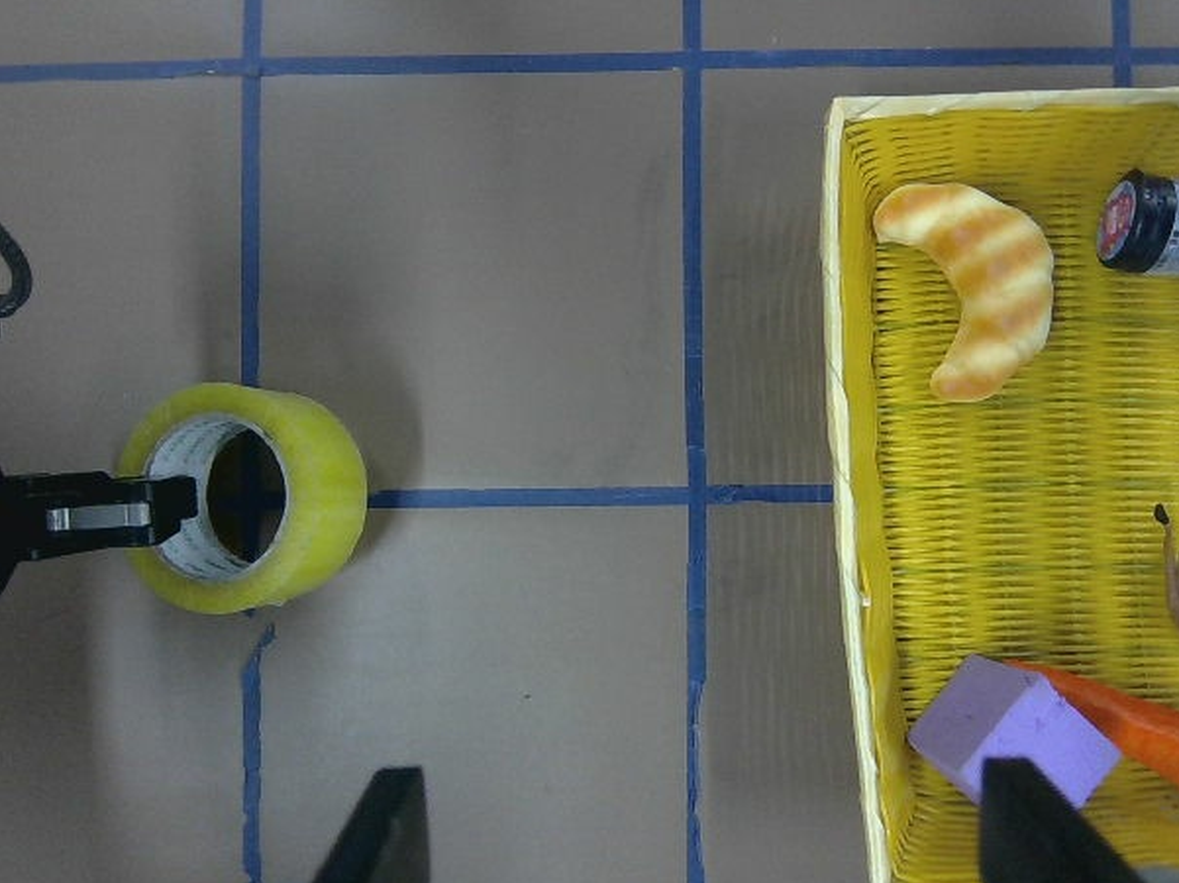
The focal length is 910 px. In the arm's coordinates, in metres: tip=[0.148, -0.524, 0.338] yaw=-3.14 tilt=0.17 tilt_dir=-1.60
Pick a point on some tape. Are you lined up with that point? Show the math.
Tape: pixel (191, 570)
Where the gripper would land: (656, 602)
Gap right in the image ≈ -0.234 m
Gap up in the image ≈ 0.024 m
Image right, in the arm's axes = (cos(yaw), sin(yaw)) = (cos(-3.14), sin(-3.14)) = (-1.000, -0.002)
Image up, in the arm's axes = (-sin(yaw), cos(yaw)) = (0.002, -1.000)
Move = gap right · image right + gap up · image up = -0.234 · (-1.000, -0.002) + 0.024 · (0.002, -1.000) = (0.234, -0.024) m
Goal = tip + move = (0.148, -0.524) + (0.234, -0.024) = (0.382, -0.548) m
Distance to move = √(0.234² + (-0.024)²) = 0.235 m
Lined up (within 0.02 m)? 0.235 ≥ 0.02, so no
